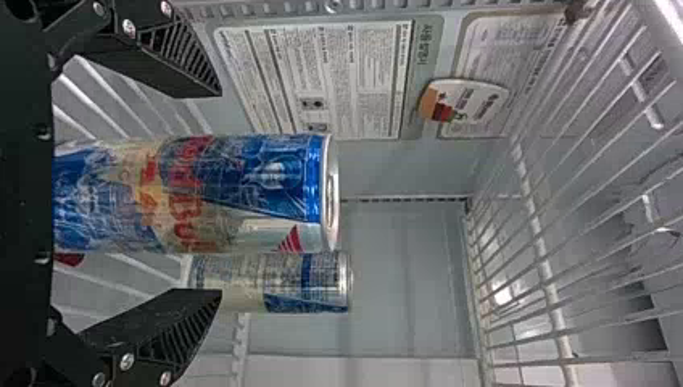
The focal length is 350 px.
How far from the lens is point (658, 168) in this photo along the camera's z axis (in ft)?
1.243

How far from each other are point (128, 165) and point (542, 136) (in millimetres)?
268

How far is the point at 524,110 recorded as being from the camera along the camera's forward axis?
0.942 feet

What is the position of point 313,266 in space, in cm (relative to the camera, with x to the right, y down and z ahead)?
(-2.7, 5.9, 27.7)

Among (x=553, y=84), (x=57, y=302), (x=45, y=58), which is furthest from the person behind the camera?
(x=57, y=302)

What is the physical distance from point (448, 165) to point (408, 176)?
49 millimetres

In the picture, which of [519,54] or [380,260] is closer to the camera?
[519,54]

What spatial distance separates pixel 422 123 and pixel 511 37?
0.103 meters

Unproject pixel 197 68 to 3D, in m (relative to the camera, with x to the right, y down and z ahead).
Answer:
(-0.068, -0.056, 0.158)

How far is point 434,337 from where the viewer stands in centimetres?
41.3

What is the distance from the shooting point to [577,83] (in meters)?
0.205

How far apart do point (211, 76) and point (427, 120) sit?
20.6 cm

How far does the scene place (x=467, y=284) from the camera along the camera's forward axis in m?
0.433

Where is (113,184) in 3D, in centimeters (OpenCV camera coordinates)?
(-9.1, -0.3, 13.5)

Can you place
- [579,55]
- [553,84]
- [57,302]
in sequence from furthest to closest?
[57,302]
[553,84]
[579,55]

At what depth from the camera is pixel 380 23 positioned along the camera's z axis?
235 millimetres

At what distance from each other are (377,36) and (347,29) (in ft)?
0.072

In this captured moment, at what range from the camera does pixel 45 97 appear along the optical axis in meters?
0.079

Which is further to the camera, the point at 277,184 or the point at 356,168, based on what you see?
the point at 356,168

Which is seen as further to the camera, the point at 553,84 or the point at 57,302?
the point at 57,302

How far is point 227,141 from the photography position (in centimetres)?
14.3

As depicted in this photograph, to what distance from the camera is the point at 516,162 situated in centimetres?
30.6

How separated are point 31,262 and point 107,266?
1.550ft
